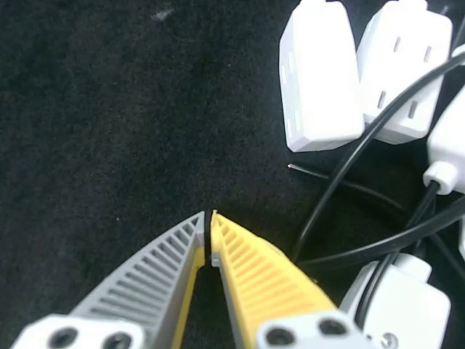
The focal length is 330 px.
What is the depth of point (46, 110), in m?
0.127
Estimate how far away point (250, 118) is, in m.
0.130
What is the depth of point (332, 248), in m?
0.130
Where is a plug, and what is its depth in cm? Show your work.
Pixel: (318, 74)
Edges: (280, 78), (357, 70)
Size in the image = sqrt((357 - 280)^2 + (78 - 70)^2) = 77 px
Physical size ≈ 2.7 cm
Depth = focal length * physical size / size in the image = 330 * 2.7 / 77 = 11.6 cm
